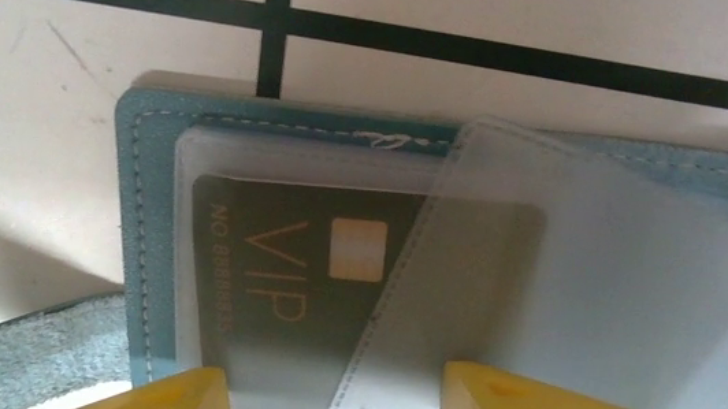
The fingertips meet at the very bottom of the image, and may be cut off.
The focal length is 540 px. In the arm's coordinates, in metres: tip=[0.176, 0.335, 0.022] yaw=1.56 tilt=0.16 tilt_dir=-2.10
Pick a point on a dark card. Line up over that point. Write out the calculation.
Dark card: at (296, 259)
Spot straight below the gripper: (338, 373)
Error right in the image: about -0.007 m
Error up in the image: about 0.023 m
Image right, in the arm's axes = (cos(yaw), sin(yaw)) = (cos(1.56), sin(1.56)) = (0.011, 1.000)
Image up, in the arm's axes = (-sin(yaw), cos(yaw)) = (-1.000, 0.011)
Move = error right * image right + error up * image up = -0.007 * (0.011, 1.000) + 0.023 * (-1.000, 0.011) = (-0.023, -0.007) m
New position = tip + move = (0.176, 0.335) + (-0.023, -0.007) = (0.153, 0.328) m
Length of the move = sqrt((-0.023)^2 + (-0.007)^2) = 0.024 m
Lined up to begin with (within 0.02 m)? 0.024 >= 0.02, so no
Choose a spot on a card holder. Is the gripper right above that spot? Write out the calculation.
Card holder: at (152, 204)
Spot straight below the gripper: (338, 373)
Error right in the image: about -0.031 m
Error up in the image: about 0.033 m
Image right, in the arm's axes = (cos(yaw), sin(yaw)) = (cos(1.56), sin(1.56)) = (0.011, 1.000)
Image up, in the arm's axes = (-sin(yaw), cos(yaw)) = (-1.000, 0.011)
Move = error right * image right + error up * image up = -0.031 * (0.011, 1.000) + 0.033 * (-1.000, 0.011) = (-0.033, -0.031) m
New position = tip + move = (0.176, 0.335) + (-0.033, -0.031) = (0.143, 0.304) m
Length of the move = sqrt((-0.033)^2 + (-0.031)^2) = 0.045 m
Lined up (within 0.02 m)? 0.045 >= 0.02, so no
